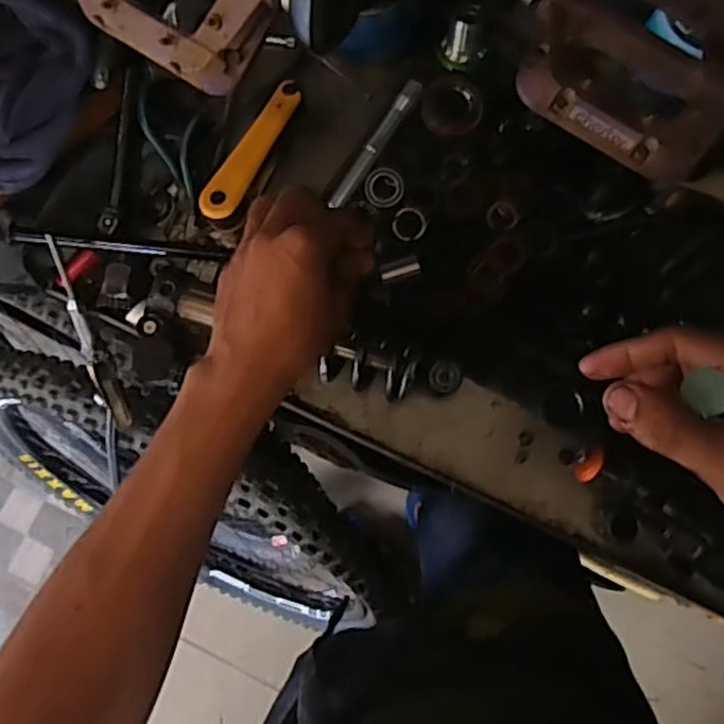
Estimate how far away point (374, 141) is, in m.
0.56
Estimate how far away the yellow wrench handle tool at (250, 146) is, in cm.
54.4
